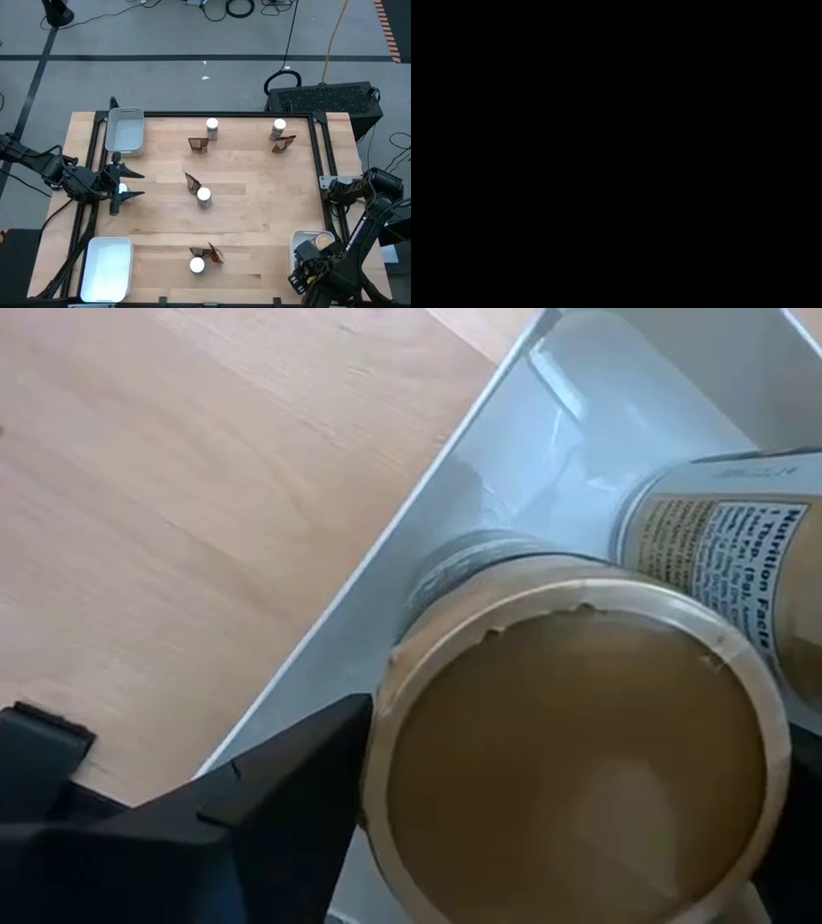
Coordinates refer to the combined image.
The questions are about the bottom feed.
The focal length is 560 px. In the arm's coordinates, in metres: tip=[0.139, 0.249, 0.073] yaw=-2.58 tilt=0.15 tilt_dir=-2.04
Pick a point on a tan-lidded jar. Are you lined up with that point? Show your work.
Tan-lidded jar: pixel (578, 760)
Where the gripper would land: (540, 711)
Error right in the picture ≈ -0.002 m
Error up in the picture ≈ 0.007 m, after correcting for the viewing angle (in raw pixels, the point is below the landing spot)
Picture right, in the arm's axes = (cos(yaw), sin(yaw)) = (cos(-2.58), sin(-2.58)) = (-0.846, -0.533)
Picture up, in the arm's axes = (-sin(yaw), cos(yaw)) = (0.533, -0.846)
Move = error right × picture right + error up × picture up = -0.002 × (-0.846, -0.533) + 0.007 × (0.533, -0.846) = (0.005, -0.005) m
Target = tip + move = (0.139, 0.249) + (0.005, -0.005) = (0.144, 0.244) m
Length of the move = √(0.005² + (-0.005)²) = 0.007 m
Lined up (within 0.02 m)? 0.007 < 0.02, so yes
